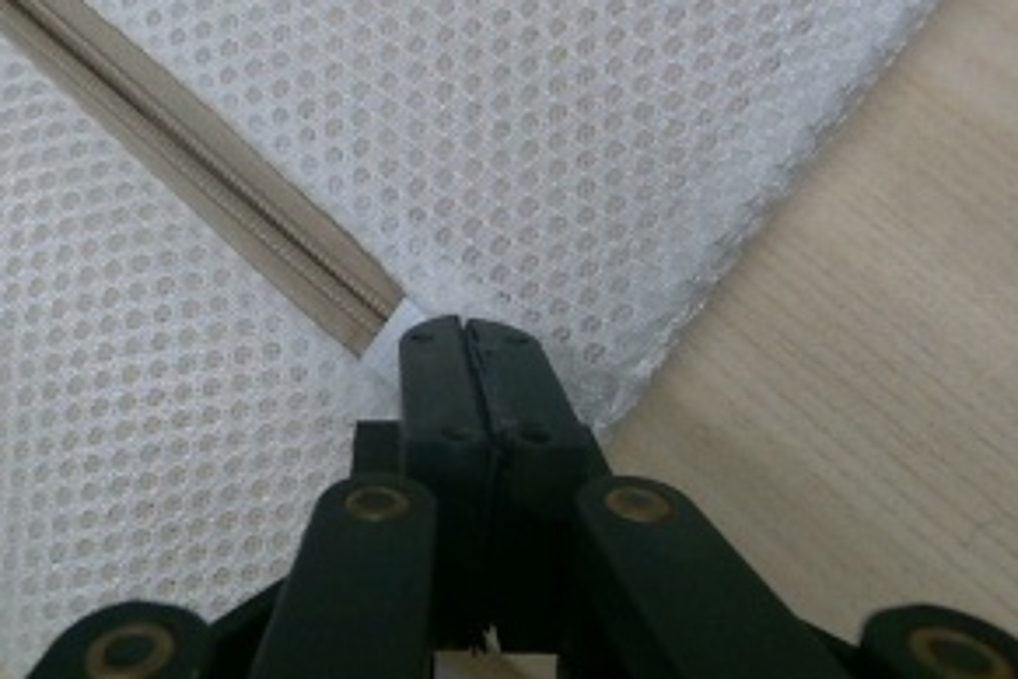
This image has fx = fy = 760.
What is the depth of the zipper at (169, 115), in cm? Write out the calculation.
Actual size: about 1.5 cm
Edges: (133, 156), (192, 91)
Apparent size = sqrt((192 - 133)^2 + (156 - 91)^2) = 88 px
Distance from the camera = focal length * actual size / apparent size = 760 * 1.5 / 88 = 13.0 cm
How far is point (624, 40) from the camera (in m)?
0.11
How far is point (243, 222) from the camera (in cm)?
12.3
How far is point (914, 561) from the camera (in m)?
0.10
